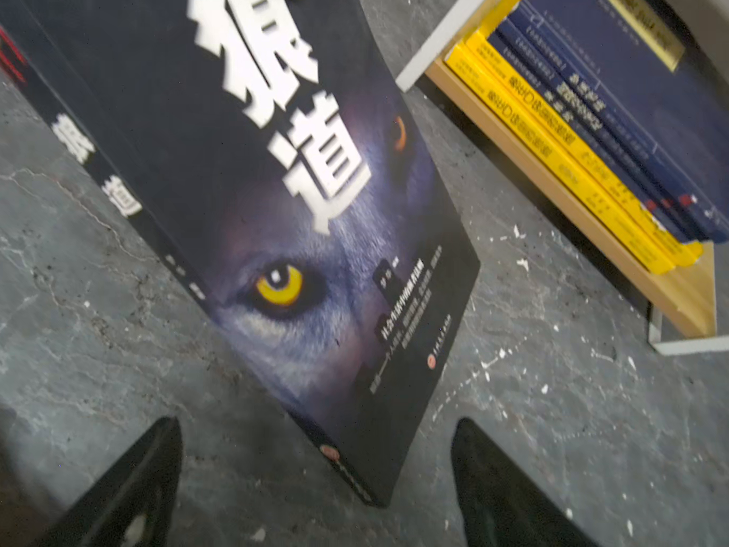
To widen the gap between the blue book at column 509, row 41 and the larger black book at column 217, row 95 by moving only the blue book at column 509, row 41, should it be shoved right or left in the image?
right
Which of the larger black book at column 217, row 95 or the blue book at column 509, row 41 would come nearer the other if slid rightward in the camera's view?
the larger black book
